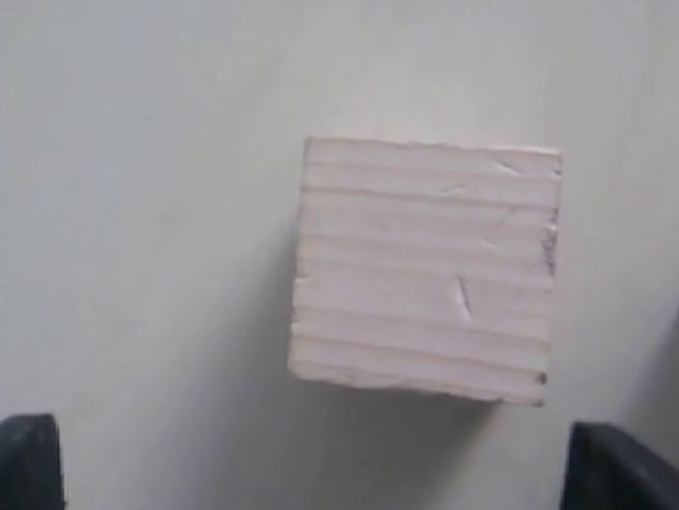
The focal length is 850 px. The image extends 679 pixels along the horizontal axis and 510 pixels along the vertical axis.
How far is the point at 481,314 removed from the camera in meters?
0.164

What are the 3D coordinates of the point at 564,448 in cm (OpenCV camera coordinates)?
(5.4, 4.7, 21.0)

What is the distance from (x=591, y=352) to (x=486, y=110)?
6.5cm

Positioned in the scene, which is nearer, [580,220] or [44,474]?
[44,474]

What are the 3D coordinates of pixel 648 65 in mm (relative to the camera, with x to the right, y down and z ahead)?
(75, -46, 211)

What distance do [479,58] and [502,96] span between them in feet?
0.037

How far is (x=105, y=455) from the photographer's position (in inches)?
8.74

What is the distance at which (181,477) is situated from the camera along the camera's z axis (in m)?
0.220

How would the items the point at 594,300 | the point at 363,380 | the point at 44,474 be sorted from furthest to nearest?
the point at 594,300 → the point at 363,380 → the point at 44,474

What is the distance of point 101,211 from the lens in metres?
0.224

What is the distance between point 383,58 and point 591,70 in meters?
0.051

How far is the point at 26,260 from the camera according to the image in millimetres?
226

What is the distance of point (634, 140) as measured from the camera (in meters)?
0.211

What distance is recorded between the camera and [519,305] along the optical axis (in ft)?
0.535

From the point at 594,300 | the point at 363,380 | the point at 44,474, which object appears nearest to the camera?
the point at 44,474

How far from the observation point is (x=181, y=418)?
0.220 m

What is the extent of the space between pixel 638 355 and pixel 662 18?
8.2 cm

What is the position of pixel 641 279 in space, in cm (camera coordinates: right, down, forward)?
(7.3, 0.6, 21.0)

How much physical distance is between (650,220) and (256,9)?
4.39 inches

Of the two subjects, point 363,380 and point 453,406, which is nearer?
point 363,380

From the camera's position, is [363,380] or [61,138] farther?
[61,138]

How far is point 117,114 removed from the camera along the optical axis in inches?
8.85
